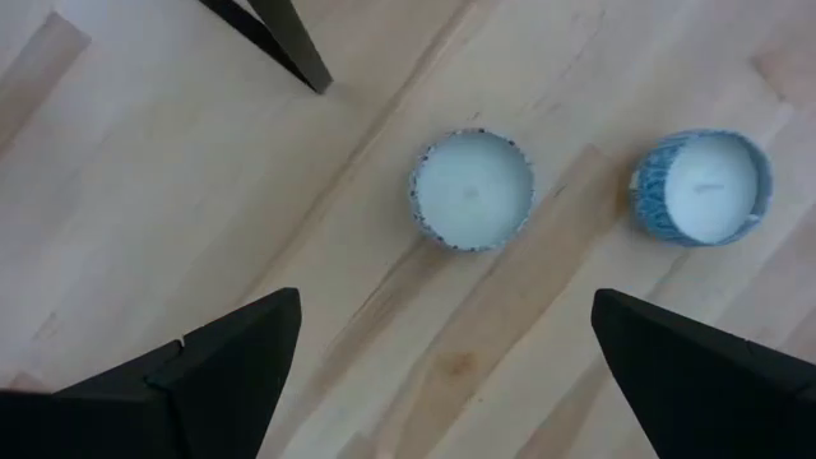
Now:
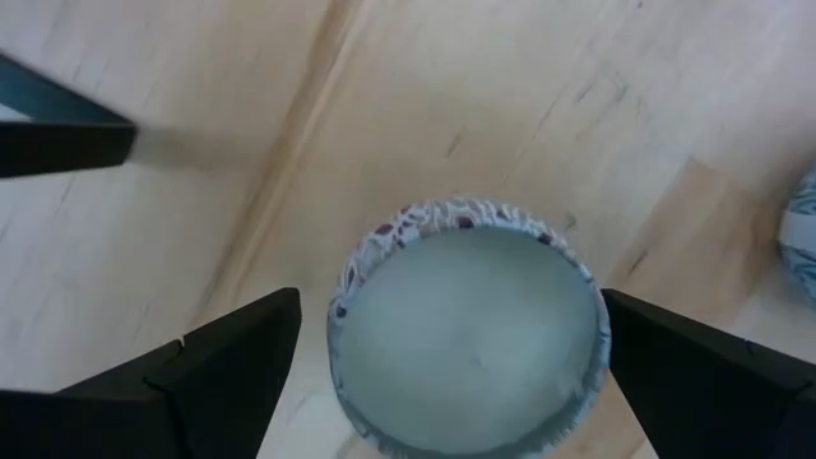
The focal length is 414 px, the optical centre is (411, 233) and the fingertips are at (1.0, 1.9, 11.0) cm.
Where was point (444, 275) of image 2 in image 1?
[467, 156]
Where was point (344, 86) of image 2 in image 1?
[433, 75]
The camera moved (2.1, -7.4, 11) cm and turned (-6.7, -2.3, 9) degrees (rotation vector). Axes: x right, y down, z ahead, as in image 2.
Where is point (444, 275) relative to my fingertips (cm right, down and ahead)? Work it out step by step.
In image 1: (467, 156)
Lens distortion: small
Without the rotation = (467, 156) rotated by (6.7, 2.3, -9) degrees = (469, 95)
Shift in y = 95 - 275 = -180 px
Pixels from centre = 95 - 233 = -138 px
Depth = (focal length * move down - pixels from centre * move ahead) / shift = (414 * (-7.4) - (-138) * 11) / (-180) = (-3063.6 - (-1518)) / (-180) = -1545.6 / (-180) = 8.6 cm
Right of the camera = (x - centre x) * depth / focal length = (444 - 411) * 8.6 / 414 = 0.7 cm
Down from the camera = (y - centre y) * depth / focal length = (275 - 233) * 8.6 / 414 = 0.9 cm
From the fingertips = (right, down, depth) - fingertips = (0.7, 0.9, 8.6) - (1.0, 1.9, 11.0) = (-0.3, -1.0, -2.4) cm
Between the fingers? maybe
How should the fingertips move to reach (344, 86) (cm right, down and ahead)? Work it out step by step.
In image 1: (433, 75)
Lens distortion: small
Without the rotation = (433, 75) rotated by (6.7, 2.3, -9) degrees = (421, 14)
Shift in x = 421 - 344 = 77 px
Pixels from centre = 421 - 411 = 10 px
Depth = (focal length * move right - pixels from centre * move ahead) / shift = (414 * 2.1 - 10 * 11) / 77 = (869.4 - 110) / 77 = 759.4 / 77 = 9.9 cm
Right of the camera = (x - centre x) * depth / focal length = (344 - 411) * 9.9 / 414 = -1.6 cm
Down from the camera = (y - centre y) * depth / focal length = (86 - 233) * 9.9 / 414 = -3.5 cm
From the fingertips = (right, down, depth) - fingertips = (-1.6, -3.5, 9.9) - (1.0, 1.9, 11.0) = (-2.6, -5.4, -1.1) cm
Between the fingers? no
